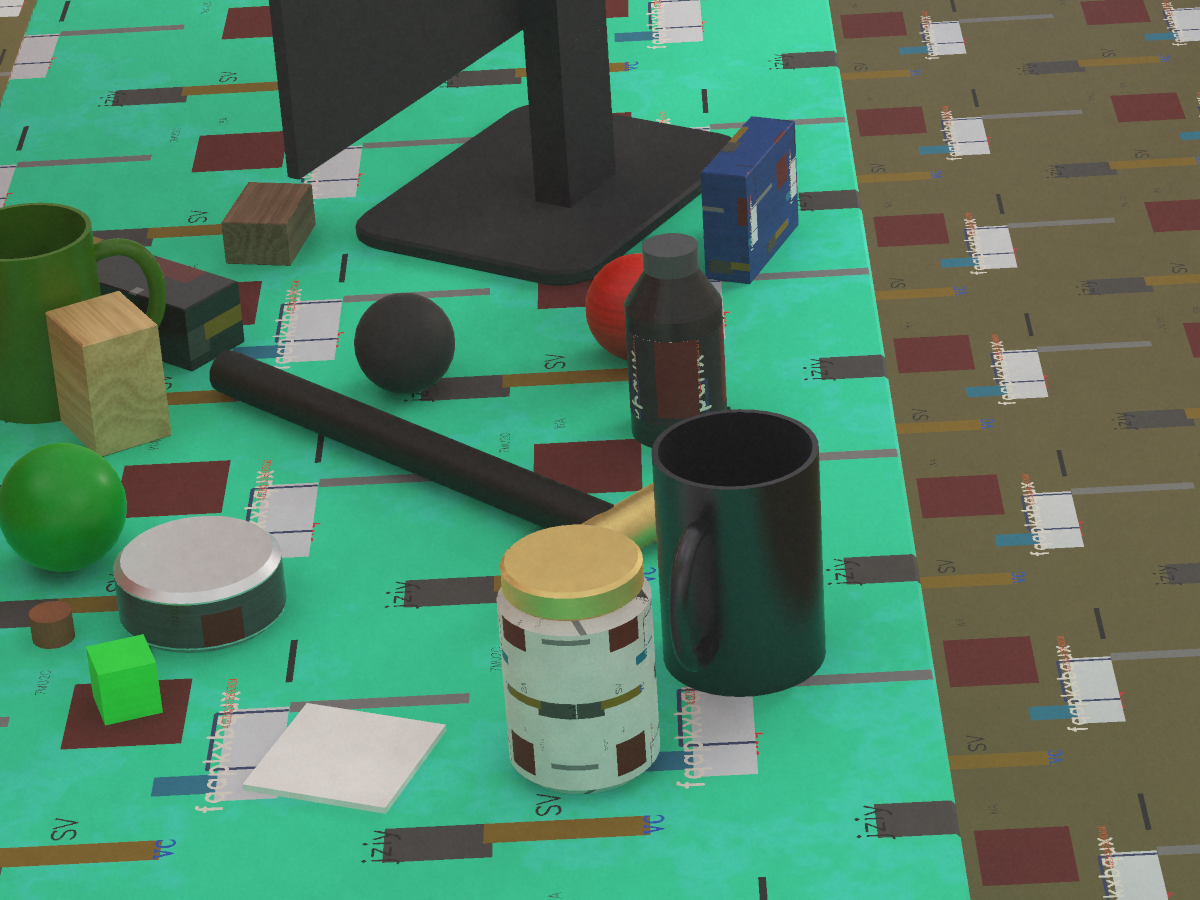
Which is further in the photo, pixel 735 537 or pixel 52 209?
pixel 52 209

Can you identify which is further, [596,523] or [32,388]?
[32,388]

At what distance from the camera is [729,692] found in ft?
5.83

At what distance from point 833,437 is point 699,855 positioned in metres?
0.40

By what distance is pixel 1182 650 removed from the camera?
2.95 m

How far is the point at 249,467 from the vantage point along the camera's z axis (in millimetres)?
2012

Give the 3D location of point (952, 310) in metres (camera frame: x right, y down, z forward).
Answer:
(0.335, -0.133, 3.509)

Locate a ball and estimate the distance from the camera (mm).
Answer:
[404, 343], 2042 mm

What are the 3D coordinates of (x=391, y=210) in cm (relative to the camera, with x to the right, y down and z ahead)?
(-12.8, -14.7, 227.2)

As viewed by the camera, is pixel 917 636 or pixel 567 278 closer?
pixel 917 636

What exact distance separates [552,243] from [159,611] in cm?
47.6

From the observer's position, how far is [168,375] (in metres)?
2.12

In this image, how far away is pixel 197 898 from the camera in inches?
65.24

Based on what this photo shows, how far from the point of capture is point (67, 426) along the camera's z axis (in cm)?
206.2

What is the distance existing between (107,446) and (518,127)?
45.6 cm

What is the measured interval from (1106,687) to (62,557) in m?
1.23

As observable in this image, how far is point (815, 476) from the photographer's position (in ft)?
5.74

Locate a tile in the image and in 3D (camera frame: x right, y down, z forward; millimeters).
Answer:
(345,758), at (-120, 146, 1745)

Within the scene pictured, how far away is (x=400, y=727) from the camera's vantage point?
1766 mm
